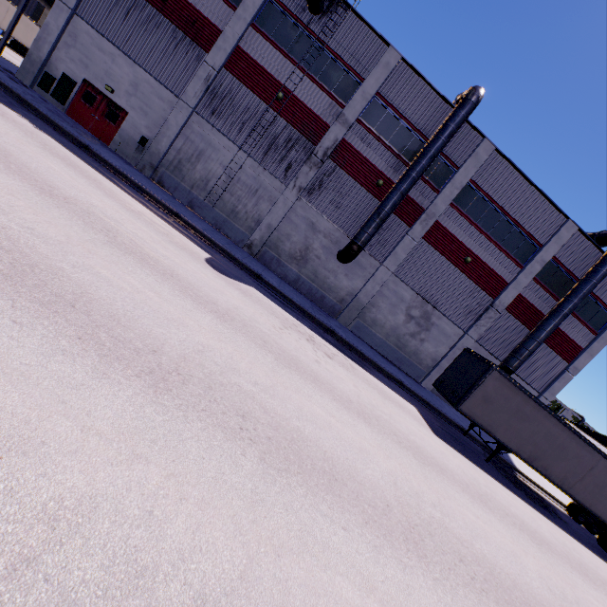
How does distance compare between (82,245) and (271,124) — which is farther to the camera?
(271,124)

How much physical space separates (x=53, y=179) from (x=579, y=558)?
22.0m

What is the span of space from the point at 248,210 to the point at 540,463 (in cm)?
2140

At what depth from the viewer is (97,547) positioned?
7.57 feet

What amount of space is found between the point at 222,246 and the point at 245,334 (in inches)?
344

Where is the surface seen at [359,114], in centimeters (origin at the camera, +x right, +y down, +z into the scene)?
(345, -1156, 1855)

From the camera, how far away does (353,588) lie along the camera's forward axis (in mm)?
3549

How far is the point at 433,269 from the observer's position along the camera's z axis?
20.8 meters

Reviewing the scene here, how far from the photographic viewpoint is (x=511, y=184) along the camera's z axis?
1986 centimetres

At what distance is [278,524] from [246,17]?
23.6 meters

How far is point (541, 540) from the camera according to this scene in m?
10.3

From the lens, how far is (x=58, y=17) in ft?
55.8

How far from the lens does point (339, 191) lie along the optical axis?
19.6 meters

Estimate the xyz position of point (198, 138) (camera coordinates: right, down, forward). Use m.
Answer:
(-6.45, -10.13, 18.69)

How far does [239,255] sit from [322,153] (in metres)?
8.49

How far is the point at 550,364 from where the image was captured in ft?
74.1

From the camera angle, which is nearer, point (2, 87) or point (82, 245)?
point (82, 245)

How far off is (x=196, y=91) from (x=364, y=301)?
16531mm

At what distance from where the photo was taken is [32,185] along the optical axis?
280 inches

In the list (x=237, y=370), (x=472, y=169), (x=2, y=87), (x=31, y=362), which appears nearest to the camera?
(x=31, y=362)

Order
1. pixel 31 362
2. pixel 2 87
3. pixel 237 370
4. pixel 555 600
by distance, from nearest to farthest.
pixel 31 362 → pixel 237 370 → pixel 555 600 → pixel 2 87

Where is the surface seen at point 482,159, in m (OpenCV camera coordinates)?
(11.37, -9.14, 19.30)

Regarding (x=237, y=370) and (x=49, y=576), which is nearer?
(x=49, y=576)
